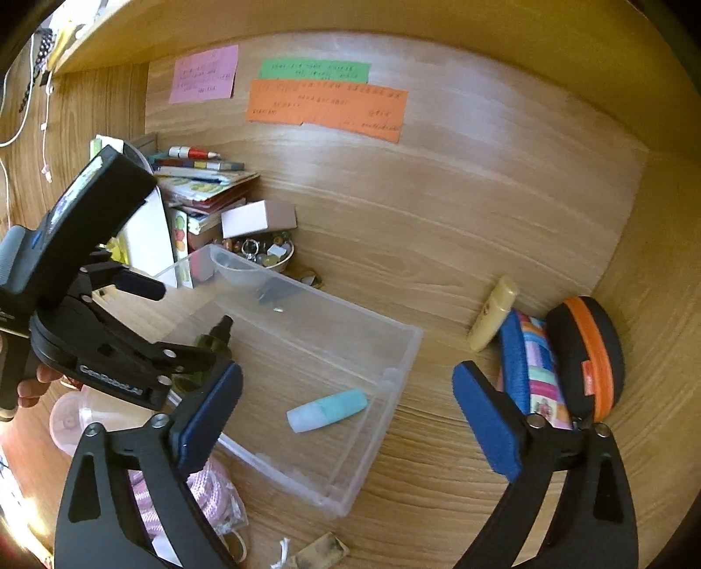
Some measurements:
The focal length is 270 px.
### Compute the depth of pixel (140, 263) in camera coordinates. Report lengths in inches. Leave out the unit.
13.1

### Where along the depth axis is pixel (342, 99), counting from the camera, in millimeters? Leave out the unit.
253

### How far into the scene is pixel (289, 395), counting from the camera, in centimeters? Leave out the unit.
23.9

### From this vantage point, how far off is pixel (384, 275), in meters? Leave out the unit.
0.359

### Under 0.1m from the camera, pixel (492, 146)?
No

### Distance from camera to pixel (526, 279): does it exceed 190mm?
Yes

